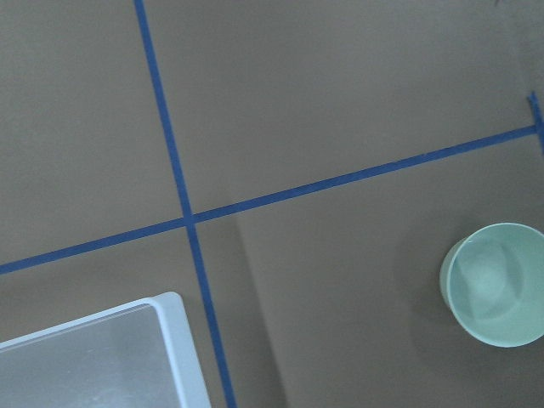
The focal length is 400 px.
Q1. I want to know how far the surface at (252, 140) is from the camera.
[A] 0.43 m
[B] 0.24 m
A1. [A]

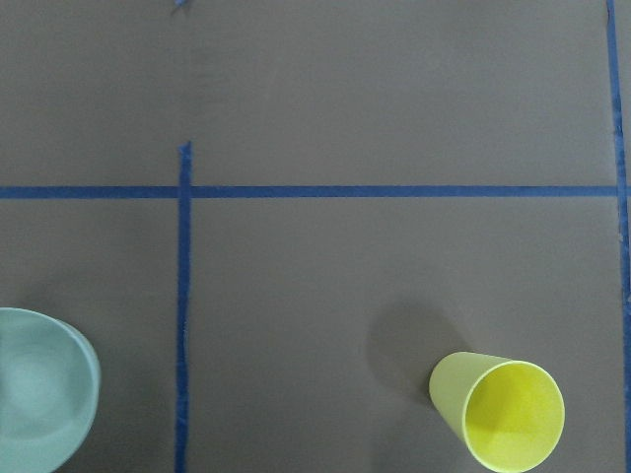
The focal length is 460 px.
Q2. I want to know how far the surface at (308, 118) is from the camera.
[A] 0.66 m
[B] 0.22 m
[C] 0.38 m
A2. [C]

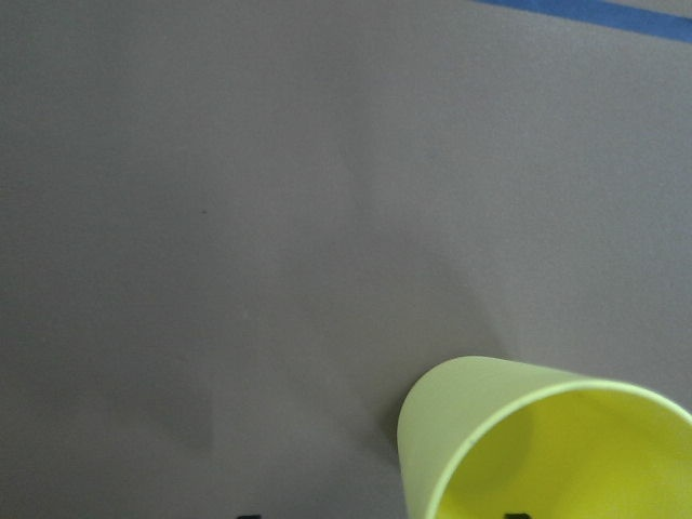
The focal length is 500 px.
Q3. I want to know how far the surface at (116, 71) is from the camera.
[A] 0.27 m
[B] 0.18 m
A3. [B]

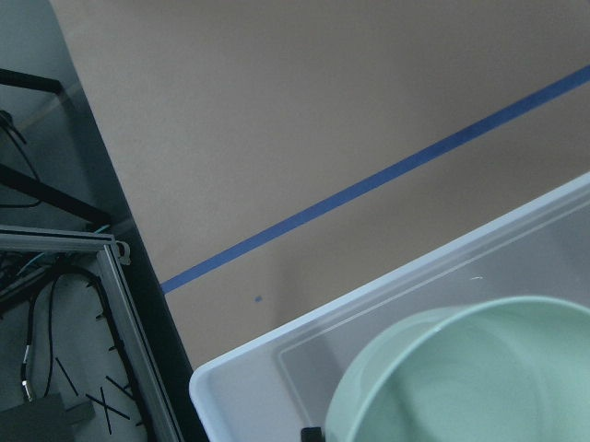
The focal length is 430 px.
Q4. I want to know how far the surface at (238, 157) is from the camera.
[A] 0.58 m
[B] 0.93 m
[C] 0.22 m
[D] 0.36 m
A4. [D]

